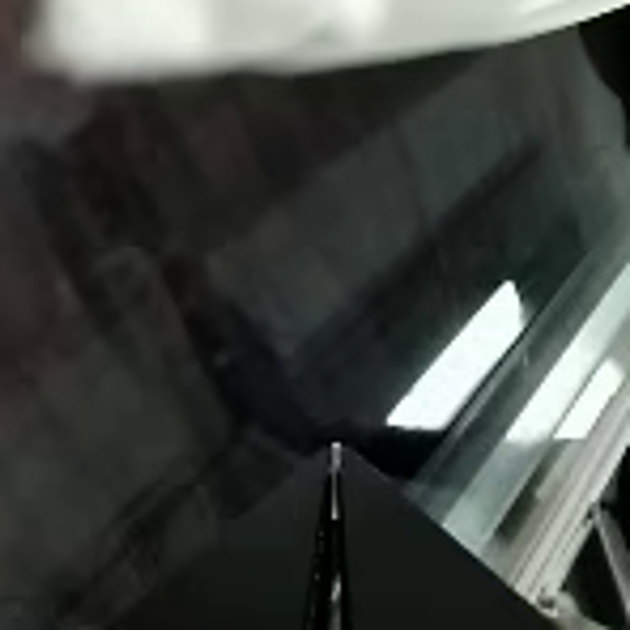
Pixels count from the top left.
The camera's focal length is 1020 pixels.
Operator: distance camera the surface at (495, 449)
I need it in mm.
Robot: Close to 679 mm.
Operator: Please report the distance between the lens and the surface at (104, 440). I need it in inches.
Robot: The depth is 17.2 in.
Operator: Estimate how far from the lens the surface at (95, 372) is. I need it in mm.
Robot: It's roughly 433 mm from the lens.
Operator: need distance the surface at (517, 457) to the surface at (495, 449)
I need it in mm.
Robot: Estimated: 27 mm.
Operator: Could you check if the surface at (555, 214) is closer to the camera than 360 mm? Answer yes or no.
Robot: No
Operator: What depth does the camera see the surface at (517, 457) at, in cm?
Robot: The camera is 69.8 cm from the surface at (517, 457).
